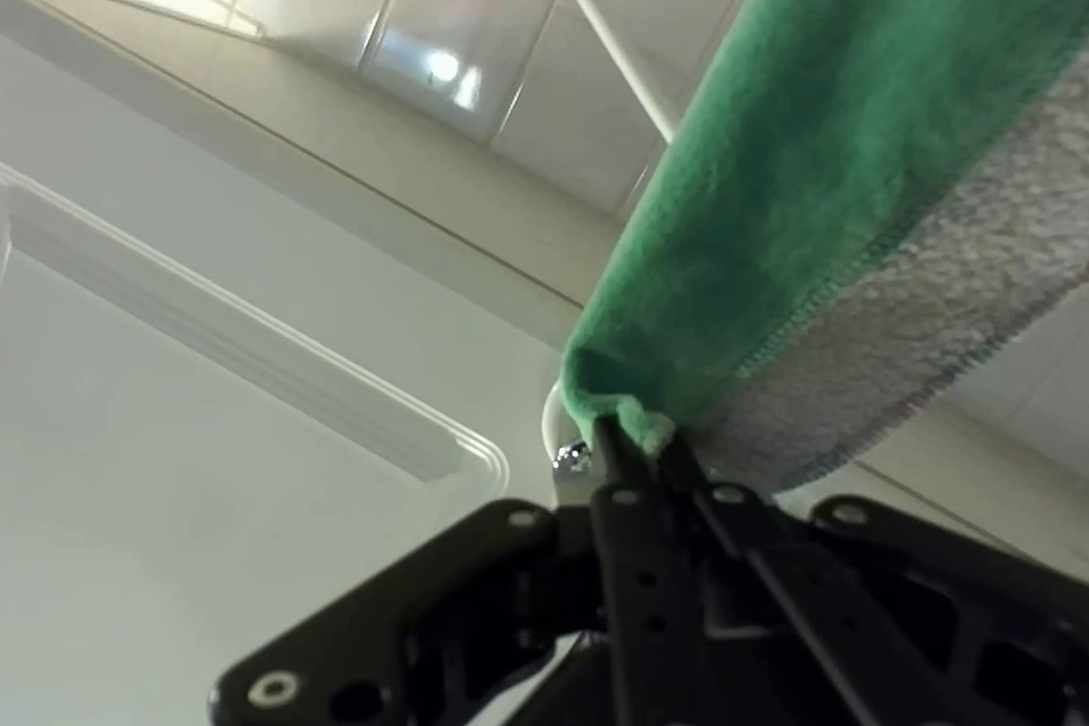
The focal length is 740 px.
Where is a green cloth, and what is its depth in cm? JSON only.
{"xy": [863, 94], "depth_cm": 13.0}
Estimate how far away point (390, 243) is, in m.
0.28
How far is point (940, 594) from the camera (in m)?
0.11
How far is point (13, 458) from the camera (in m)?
0.33
